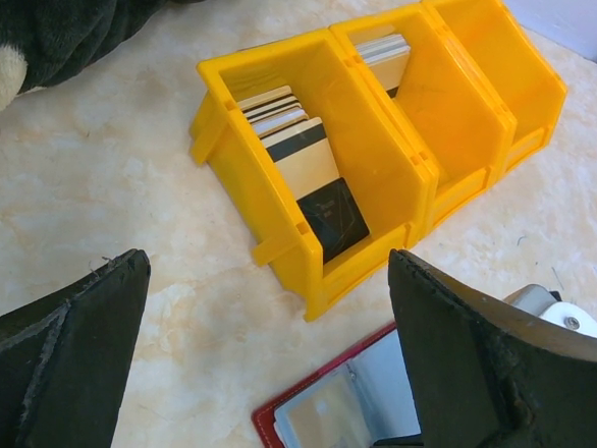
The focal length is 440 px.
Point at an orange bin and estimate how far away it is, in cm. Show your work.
Position in the image: (373, 163)
Endpoints: (305, 33), (445, 219)
Size in the image = √((445 - 305)² + (219 - 33)²) = 233 px
Real size ≈ 19.0 cm
Distance = focal length · real size / size in the image = 440 · 19.0 / 233 = 35.9 cm
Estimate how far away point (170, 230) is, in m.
0.311
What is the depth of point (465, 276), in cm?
39.9
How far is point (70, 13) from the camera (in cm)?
22.5
